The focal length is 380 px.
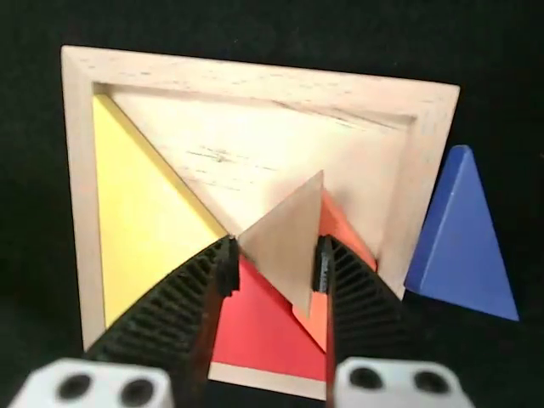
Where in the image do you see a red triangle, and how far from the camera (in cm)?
(263, 331), 15.0 cm

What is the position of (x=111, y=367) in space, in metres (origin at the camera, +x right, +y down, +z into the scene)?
(-0.031, 0.034, 0.077)

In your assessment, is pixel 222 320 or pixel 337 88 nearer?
pixel 337 88

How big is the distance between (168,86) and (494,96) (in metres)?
0.102

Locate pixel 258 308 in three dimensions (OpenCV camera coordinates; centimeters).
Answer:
(-0.3, 4.2, 14.6)

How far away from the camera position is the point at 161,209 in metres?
0.139

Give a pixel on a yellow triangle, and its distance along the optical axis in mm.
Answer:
(144, 230), 143 mm

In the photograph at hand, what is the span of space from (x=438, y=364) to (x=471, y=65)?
8.7 centimetres

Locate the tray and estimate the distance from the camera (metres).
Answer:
(254, 81), 0.123 metres

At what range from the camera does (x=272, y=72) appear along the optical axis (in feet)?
0.395

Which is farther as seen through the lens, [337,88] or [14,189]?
[14,189]

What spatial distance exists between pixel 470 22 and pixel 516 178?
2.00 inches

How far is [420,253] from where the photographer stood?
129 millimetres

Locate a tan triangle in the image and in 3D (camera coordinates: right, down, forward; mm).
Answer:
(286, 225), at (6, 8, 115)

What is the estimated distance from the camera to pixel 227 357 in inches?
6.17

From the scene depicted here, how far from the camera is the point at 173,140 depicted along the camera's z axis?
13.7 centimetres

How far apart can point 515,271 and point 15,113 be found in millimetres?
187

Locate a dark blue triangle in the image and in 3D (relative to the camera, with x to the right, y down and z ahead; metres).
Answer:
(464,239), at (0.064, 0.013, 0.126)

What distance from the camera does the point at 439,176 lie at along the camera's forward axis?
126 mm

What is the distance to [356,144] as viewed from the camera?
0.125 meters

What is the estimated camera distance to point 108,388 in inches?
2.85
